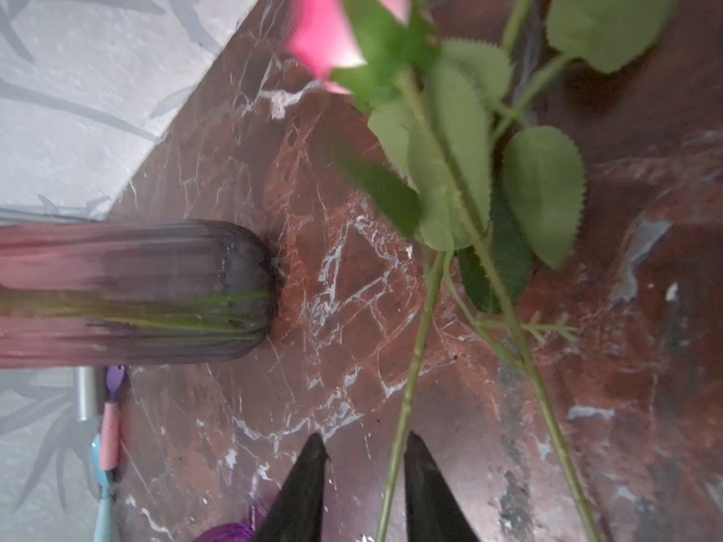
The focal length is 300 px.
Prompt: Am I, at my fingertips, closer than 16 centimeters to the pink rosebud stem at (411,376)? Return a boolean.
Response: true

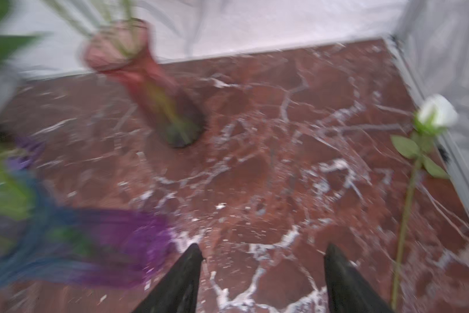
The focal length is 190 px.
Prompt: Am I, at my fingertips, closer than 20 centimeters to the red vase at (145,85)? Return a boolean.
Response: false

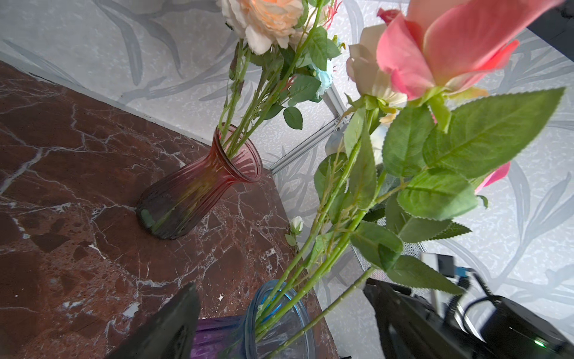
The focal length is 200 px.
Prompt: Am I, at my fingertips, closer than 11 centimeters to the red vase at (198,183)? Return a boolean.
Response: false

